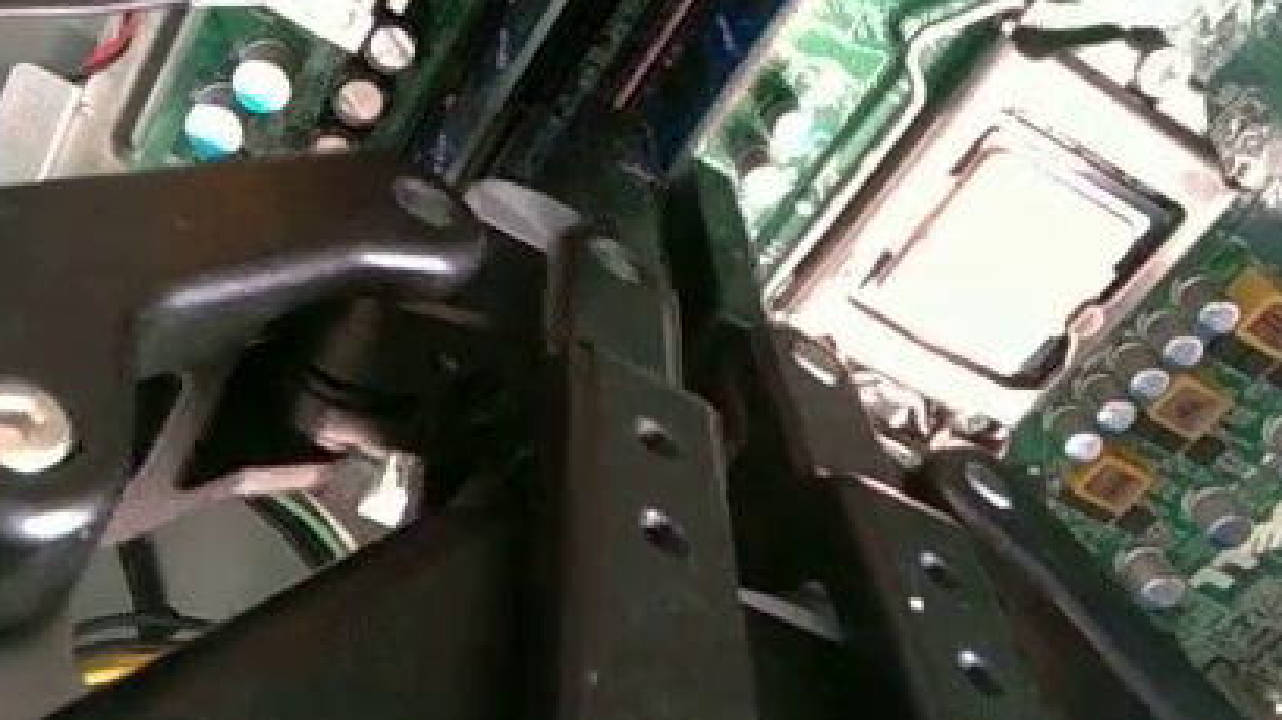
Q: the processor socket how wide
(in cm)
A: 5.5 centimeters.
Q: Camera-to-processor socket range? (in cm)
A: 18.3 centimeters.
